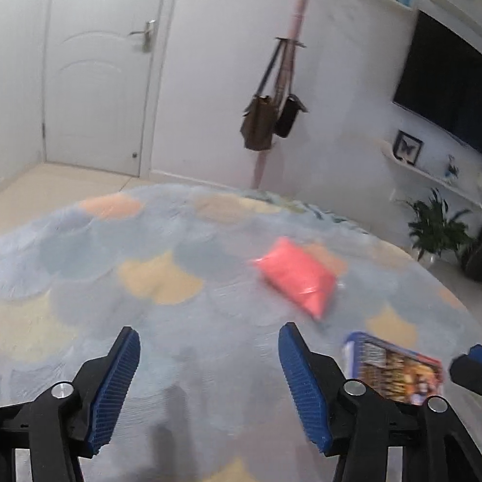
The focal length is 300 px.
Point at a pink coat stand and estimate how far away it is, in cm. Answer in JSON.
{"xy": [296, 23], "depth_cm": 99.9}
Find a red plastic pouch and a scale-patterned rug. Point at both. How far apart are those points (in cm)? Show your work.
Red plastic pouch: pixel (300, 278), depth ≈ 21.3 cm
Scale-patterned rug: pixel (162, 276), depth ≈ 21.5 cm
Offset in the image plane ≈ 10.1 cm
Depth offset = 21.5 - 21.3 = 0.2 cm
Distance = sqrt(offset in the image plane^2 + depth offset^2) = sqrt(10.1^2 + 0.2^2) = 10.1 cm
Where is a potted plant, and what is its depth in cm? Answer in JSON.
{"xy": [436, 227], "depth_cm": 140.0}
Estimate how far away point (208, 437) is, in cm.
13.7
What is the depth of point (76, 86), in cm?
153.3
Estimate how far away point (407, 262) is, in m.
0.30
